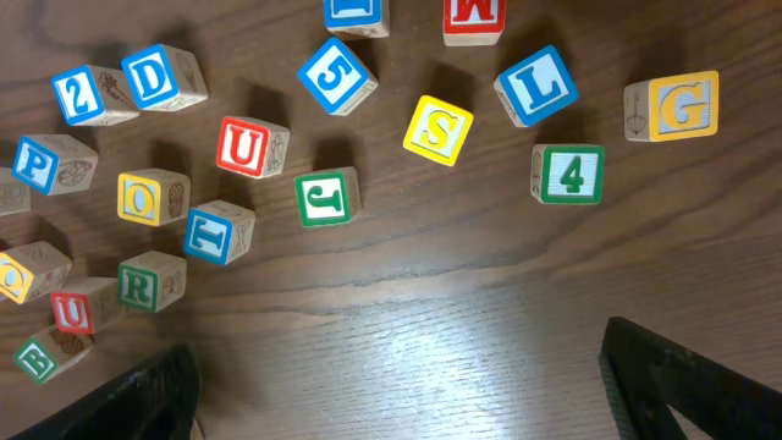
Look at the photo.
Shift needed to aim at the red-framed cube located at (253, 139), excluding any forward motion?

0.078 metres left, 0.017 metres up

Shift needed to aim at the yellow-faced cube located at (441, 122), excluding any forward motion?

0.028 metres right, 0.030 metres up

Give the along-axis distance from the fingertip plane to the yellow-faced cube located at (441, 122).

approx. 0.139 metres

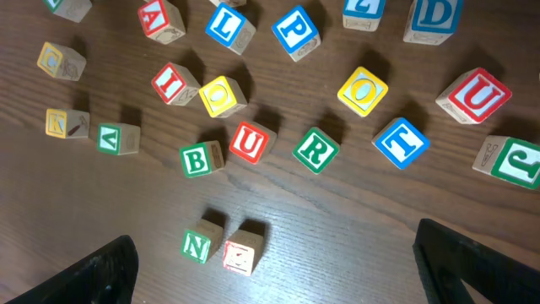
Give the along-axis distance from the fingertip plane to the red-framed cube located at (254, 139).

approx. 0.155 metres

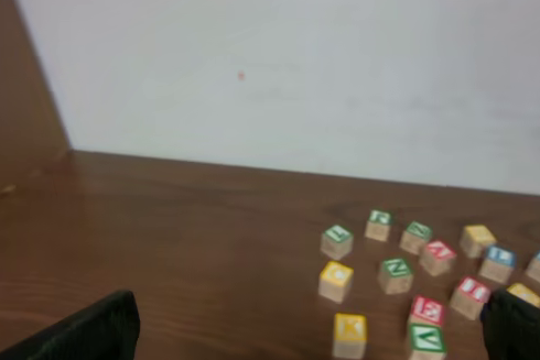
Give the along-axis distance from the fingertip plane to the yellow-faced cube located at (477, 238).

approx. 0.325 metres

